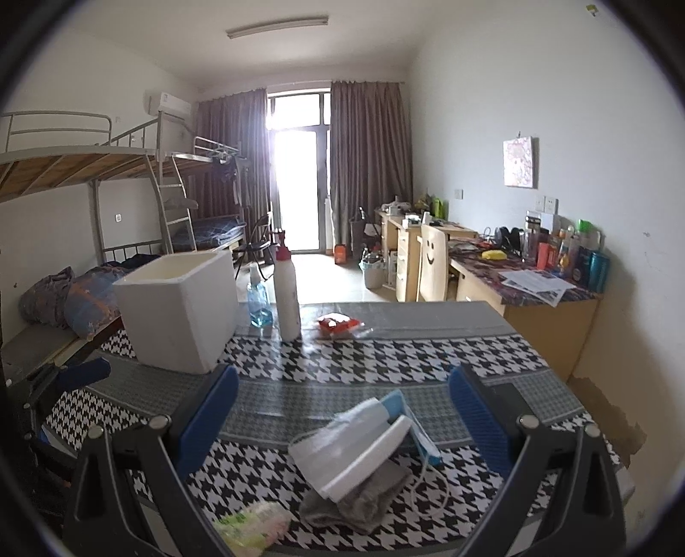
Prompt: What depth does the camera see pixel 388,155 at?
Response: 3412 mm, roughly.

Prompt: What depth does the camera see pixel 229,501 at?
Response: 181 mm, roughly.

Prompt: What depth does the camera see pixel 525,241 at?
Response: 969 mm, roughly.

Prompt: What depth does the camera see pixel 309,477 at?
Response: 206 mm, roughly.

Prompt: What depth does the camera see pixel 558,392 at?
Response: 286 mm, roughly.

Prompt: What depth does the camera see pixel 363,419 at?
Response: 257 mm, roughly.

